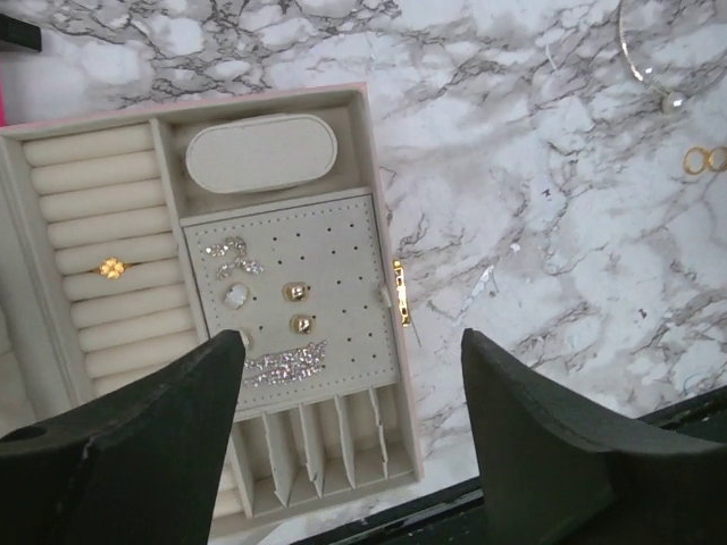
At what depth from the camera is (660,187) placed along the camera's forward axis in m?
0.381

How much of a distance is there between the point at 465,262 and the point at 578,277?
0.097m

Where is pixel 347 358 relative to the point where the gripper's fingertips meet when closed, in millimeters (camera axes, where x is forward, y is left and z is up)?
(121, 5, -27)

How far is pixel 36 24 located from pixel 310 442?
0.283 meters

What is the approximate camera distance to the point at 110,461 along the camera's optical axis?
2.84 inches

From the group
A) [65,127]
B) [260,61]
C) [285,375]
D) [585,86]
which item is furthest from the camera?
[585,86]

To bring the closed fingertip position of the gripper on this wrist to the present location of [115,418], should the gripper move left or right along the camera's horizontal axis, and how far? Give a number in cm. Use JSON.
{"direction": "left", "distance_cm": 3.7}

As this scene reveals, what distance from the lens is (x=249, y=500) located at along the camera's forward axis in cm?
27.4

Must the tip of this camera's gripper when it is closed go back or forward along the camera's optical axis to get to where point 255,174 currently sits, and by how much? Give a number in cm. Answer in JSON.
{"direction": "forward", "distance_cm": 8.9}

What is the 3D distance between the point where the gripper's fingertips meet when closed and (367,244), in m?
0.118

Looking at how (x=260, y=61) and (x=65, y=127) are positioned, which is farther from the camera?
(x=260, y=61)

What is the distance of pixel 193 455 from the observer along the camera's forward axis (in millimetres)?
105

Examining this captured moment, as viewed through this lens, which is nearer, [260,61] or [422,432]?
[260,61]

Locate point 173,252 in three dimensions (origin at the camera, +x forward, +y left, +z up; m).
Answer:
(0.253, 0.097, 0.010)

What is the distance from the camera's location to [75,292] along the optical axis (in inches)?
9.67

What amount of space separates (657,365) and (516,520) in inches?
15.31

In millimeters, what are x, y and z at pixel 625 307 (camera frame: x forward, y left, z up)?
(394, -214, -28)

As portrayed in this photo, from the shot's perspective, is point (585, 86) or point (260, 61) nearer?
point (260, 61)

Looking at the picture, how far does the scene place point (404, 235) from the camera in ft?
1.136

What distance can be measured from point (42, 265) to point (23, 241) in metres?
0.013

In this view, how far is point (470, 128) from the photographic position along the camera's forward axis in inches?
13.49

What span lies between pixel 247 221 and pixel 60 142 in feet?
0.303

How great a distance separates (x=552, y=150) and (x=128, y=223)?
0.939 ft

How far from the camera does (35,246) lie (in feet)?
0.757

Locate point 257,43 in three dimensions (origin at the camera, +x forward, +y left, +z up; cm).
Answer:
(30.7, 6.6, 14.2)

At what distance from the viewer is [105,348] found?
254 millimetres

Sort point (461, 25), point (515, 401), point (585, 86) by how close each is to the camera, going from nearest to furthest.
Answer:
point (515, 401) → point (461, 25) → point (585, 86)
